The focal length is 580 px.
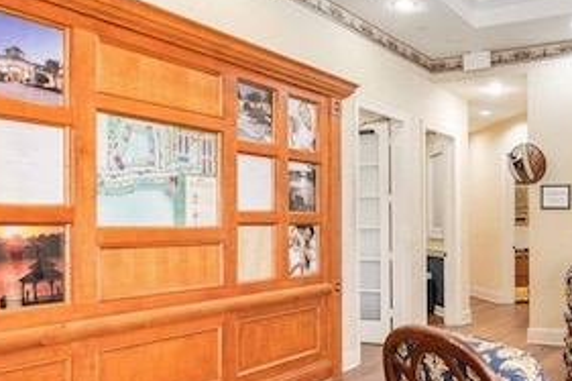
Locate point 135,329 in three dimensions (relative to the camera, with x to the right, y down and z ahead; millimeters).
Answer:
(-793, 785, 3479)

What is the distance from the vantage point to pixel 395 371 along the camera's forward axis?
5.76ft

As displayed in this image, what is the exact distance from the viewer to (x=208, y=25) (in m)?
4.09

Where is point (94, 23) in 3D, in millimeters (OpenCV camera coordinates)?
(-934, -852, 3460)

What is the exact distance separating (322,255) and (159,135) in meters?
1.70

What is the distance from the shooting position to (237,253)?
4.13 meters

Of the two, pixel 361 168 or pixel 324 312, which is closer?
pixel 324 312

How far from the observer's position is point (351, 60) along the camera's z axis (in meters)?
5.39

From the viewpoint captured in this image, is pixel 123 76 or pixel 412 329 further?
pixel 123 76

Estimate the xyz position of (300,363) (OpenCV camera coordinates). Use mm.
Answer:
(132, 1353, 4525)

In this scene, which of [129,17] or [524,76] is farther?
[524,76]

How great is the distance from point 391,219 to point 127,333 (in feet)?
11.1

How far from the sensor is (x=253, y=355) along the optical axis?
417 cm

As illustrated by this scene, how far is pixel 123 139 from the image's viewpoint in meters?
3.59

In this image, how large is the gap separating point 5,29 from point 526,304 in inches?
310

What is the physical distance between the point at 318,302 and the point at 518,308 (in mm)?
4798

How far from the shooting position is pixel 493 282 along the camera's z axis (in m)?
9.03

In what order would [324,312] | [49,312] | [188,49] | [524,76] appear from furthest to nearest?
[524,76] > [324,312] > [188,49] > [49,312]

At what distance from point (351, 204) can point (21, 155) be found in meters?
2.77

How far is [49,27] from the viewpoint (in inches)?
130

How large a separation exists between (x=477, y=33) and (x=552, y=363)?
3.31 meters

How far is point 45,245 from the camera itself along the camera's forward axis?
10.6 feet

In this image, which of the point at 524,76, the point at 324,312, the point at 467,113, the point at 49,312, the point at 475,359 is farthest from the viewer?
the point at 467,113
